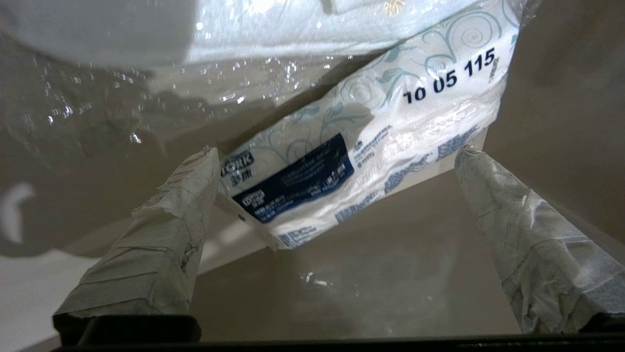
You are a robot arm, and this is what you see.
**Question:** Is pixel (240, 104) at less than 10 in from the camera?
A. No
B. Yes
**Answer:** B.

**Question:** Please tell me whether pixel (146, 60) or pixel (255, 103) is farther from the camera.
A. pixel (146, 60)
B. pixel (255, 103)
**Answer:** B.

**Question:** Is pixel (261, 286) farther from the camera than pixel (349, 35), or is it the other way around?
A. pixel (261, 286)
B. pixel (349, 35)
**Answer:** A.

